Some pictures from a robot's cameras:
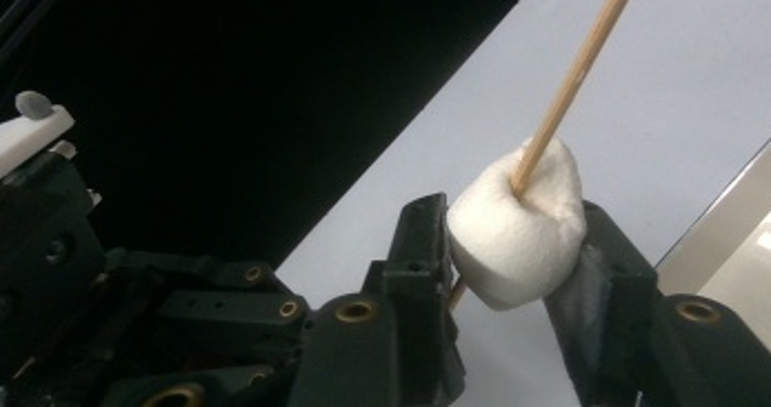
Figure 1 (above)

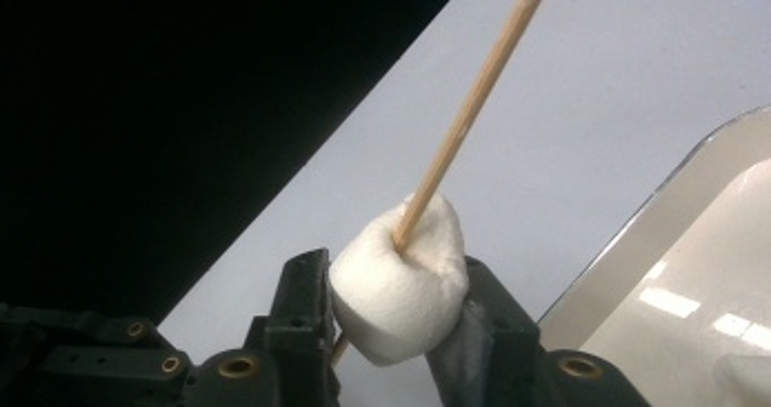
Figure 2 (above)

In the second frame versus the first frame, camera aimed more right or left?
right
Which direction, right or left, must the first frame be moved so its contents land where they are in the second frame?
left
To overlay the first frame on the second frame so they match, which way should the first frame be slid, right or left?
left
